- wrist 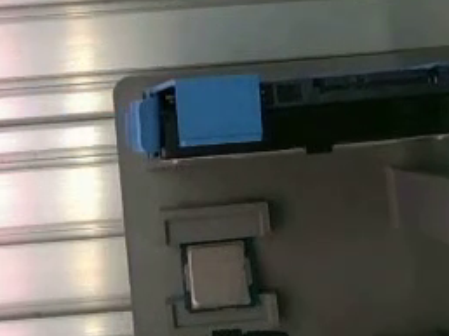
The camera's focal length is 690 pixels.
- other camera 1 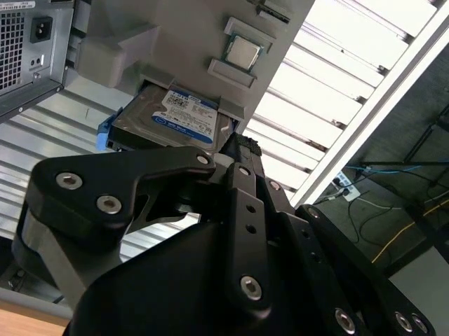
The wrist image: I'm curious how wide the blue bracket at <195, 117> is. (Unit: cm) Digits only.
2.6
